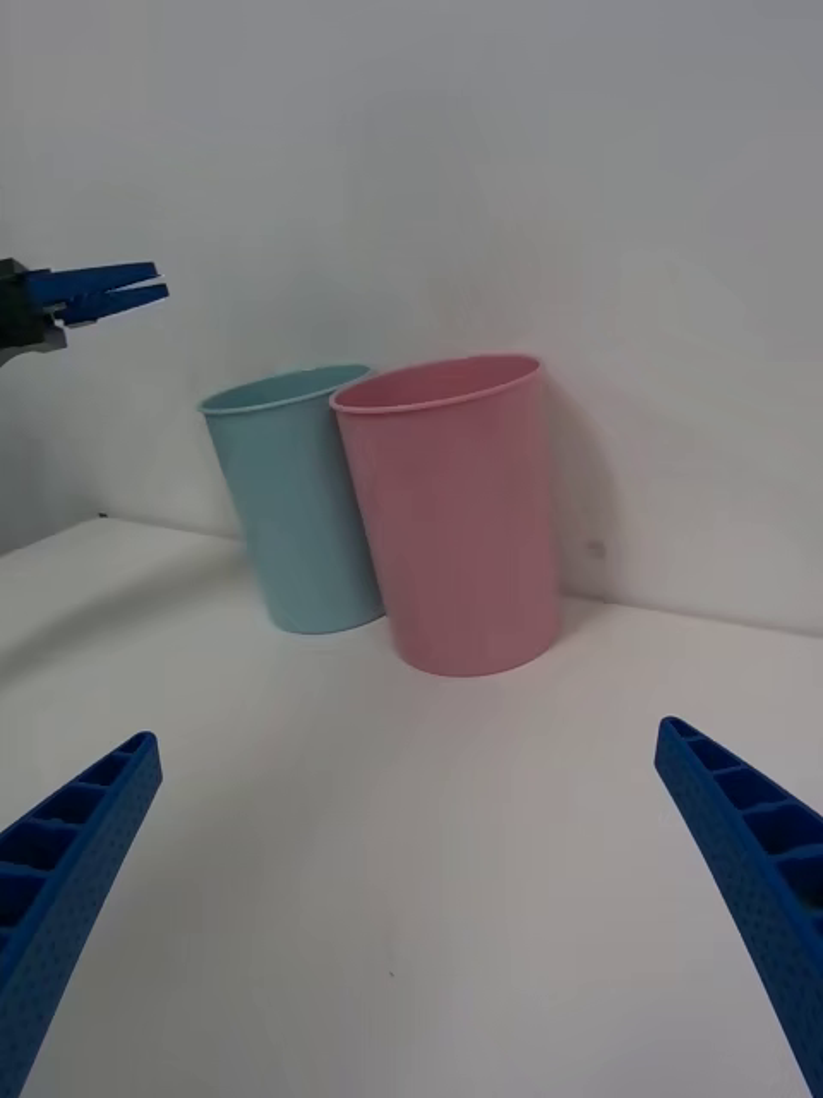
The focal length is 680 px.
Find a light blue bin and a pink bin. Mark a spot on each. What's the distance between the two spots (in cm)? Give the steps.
Light blue bin: pixel (283, 464), depth ≈ 55.9 cm
Pink bin: pixel (453, 489), depth ≈ 46.4 cm
Gap across the image ≈ 13.7 cm
Depth gap = 55.9 − 46.4 = 9.5 cm
Total distance = √(gap across the image² + depth gap²) = √(13.7² + 9.5²) = 16.7 cm
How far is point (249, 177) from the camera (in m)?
0.645
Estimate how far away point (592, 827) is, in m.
0.385
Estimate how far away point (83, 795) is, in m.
0.130
